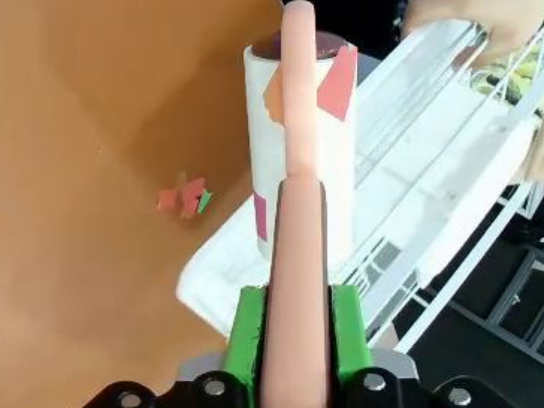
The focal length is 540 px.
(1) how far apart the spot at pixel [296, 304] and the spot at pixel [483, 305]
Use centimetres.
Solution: ~516.6 centimetres
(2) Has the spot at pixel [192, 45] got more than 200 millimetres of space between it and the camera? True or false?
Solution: true
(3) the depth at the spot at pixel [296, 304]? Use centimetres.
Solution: It's 13.1 centimetres away.
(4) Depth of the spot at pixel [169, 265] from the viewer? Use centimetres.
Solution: The camera is 66.5 centimetres from the spot at pixel [169, 265].
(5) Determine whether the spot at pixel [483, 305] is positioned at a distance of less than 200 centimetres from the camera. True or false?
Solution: false
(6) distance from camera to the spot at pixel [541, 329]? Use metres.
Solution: Somewhere near 4.496 metres.
